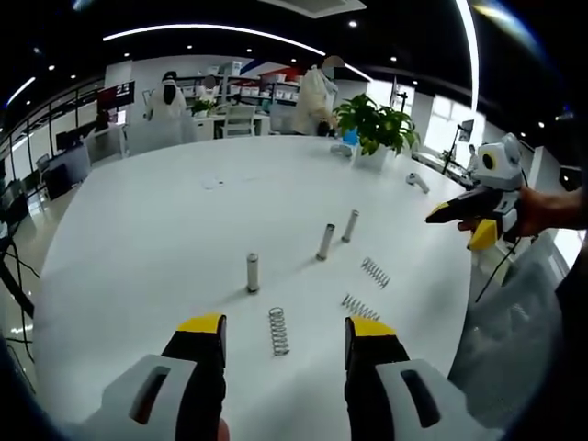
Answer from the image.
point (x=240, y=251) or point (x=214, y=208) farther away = point (x=214, y=208)
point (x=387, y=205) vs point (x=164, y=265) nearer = point (x=164, y=265)
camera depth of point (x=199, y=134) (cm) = 236.4
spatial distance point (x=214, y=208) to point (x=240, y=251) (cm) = 13.8
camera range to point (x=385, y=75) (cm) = 389.7
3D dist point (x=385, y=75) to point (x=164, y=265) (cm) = 664.6
